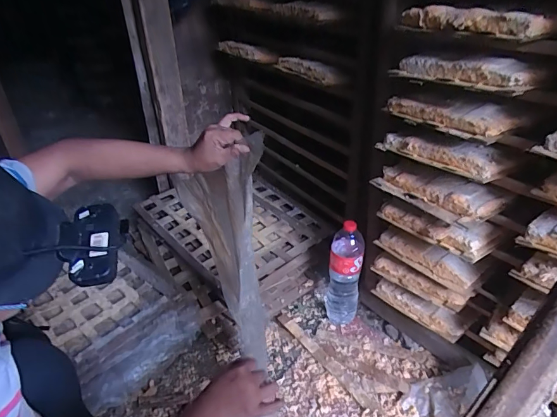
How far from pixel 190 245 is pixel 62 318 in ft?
1.268

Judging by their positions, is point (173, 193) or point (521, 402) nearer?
point (521, 402)

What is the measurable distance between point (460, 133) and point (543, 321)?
0.509m

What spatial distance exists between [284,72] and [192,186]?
1.442 feet

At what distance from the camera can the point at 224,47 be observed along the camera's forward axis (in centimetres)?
127.6

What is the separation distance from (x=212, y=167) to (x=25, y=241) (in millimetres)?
318

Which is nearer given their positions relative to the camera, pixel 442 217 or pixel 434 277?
pixel 442 217

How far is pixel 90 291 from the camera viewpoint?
1032 mm

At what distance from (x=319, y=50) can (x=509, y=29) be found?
0.613 metres

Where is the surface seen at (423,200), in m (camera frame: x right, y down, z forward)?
(0.286, -0.016, 0.774)

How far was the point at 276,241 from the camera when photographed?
1150 mm

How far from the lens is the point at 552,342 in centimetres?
22.0

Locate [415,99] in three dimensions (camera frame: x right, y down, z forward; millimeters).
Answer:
(256, -204, 734)

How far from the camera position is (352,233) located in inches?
38.09

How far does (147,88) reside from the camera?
1374 millimetres

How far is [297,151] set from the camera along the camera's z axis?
134.3 centimetres

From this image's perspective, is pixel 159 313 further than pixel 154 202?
No

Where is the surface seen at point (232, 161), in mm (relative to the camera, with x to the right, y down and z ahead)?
(-77, -79, 658)

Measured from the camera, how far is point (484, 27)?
0.585 m

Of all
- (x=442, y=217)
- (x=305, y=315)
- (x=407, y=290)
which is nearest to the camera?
(x=442, y=217)

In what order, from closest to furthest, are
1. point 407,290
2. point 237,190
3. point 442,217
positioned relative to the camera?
point 237,190 → point 442,217 → point 407,290

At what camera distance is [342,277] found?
3.402 ft

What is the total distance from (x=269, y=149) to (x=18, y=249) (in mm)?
1031
